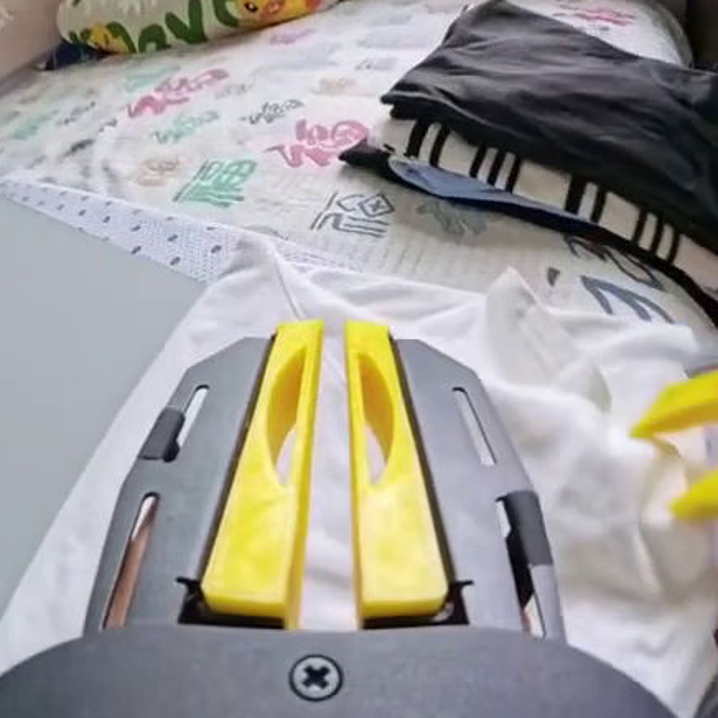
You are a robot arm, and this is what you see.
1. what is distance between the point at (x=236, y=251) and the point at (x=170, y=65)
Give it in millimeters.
1098 mm
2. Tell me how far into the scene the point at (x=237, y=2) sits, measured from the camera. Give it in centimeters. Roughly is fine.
117 cm
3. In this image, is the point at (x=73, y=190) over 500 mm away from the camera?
yes
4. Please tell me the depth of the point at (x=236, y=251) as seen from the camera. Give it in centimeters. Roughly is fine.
51 cm
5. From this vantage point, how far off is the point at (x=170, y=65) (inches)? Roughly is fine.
45 in
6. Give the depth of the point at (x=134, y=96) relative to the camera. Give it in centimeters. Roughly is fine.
102 cm
